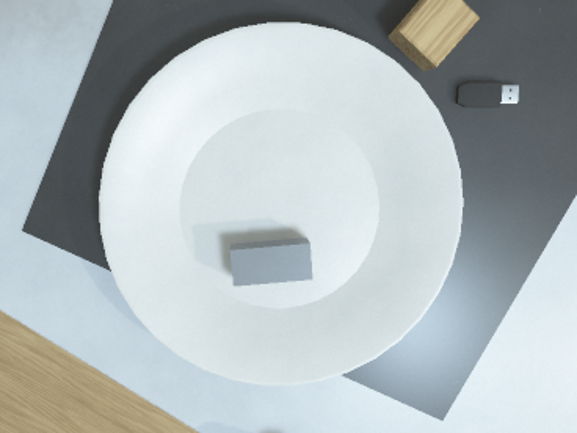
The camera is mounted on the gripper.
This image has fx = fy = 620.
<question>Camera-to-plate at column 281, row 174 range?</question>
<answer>About 44.1 cm.</answer>
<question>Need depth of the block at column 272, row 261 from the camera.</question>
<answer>It's about 42.5 cm away.</answer>
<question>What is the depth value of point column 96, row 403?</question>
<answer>I'd say 119.7 cm.</answer>
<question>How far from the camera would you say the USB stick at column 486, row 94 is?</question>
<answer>About 44.1 cm from the camera.</answer>
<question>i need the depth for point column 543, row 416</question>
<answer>Roughly 48.7 cm.</answer>
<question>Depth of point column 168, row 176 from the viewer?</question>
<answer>Close to 43.2 cm.</answer>
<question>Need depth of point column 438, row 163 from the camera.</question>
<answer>Point column 438, row 163 sits about 43.2 cm away.</answer>
